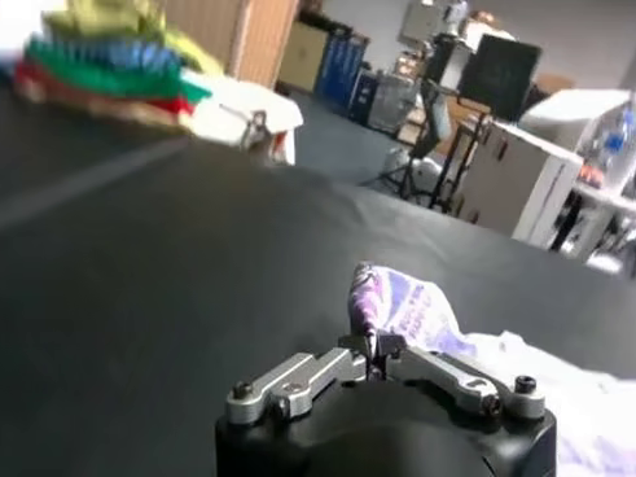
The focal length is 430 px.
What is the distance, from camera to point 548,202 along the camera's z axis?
1.241 m

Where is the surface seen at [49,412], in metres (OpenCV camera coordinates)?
(-0.093, 0.061, 0.156)

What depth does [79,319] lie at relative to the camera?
0.622ft

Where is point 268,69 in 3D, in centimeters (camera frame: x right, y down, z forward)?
(-27.5, -96.5, 246.4)

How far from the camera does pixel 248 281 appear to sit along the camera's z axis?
260 millimetres

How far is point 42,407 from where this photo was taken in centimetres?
15.6

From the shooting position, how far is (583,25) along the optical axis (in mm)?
5231

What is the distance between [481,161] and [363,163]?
1677mm

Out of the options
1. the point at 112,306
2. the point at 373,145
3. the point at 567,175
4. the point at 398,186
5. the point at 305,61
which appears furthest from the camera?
the point at 305,61

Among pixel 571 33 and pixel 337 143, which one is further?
pixel 571 33

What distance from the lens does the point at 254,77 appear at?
2496 millimetres

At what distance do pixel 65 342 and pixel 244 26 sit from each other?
209.0cm

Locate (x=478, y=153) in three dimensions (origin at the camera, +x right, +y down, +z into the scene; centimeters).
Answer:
(77.0, -40.6, 197.6)

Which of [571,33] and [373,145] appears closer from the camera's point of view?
[373,145]

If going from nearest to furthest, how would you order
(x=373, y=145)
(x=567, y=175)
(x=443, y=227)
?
1. (x=443, y=227)
2. (x=567, y=175)
3. (x=373, y=145)

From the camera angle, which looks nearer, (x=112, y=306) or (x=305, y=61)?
(x=112, y=306)

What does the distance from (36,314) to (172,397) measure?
6.5 cm

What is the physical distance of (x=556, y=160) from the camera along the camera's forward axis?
1250 millimetres

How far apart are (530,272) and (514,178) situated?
108.2 centimetres

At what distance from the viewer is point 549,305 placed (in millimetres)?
455

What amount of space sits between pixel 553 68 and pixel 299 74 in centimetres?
340.7

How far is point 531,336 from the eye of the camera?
371 mm

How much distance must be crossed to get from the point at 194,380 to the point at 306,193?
0.240 m
